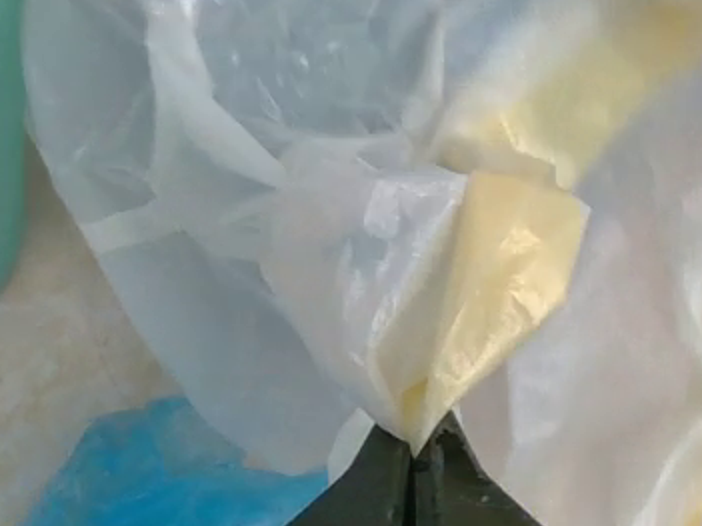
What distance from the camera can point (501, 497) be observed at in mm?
97

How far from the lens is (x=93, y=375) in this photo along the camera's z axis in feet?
1.190

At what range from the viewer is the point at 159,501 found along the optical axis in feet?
1.161

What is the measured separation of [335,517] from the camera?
9.2cm

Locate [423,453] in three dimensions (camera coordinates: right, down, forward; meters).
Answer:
(0.010, 0.026, 0.116)

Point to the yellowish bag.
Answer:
[437, 251]

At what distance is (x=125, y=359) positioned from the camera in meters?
0.368

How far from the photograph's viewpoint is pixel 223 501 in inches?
14.12

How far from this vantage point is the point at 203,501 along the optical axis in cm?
35.7

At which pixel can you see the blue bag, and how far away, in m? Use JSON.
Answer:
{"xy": [137, 491], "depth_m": 0.353}

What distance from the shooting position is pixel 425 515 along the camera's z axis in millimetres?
94
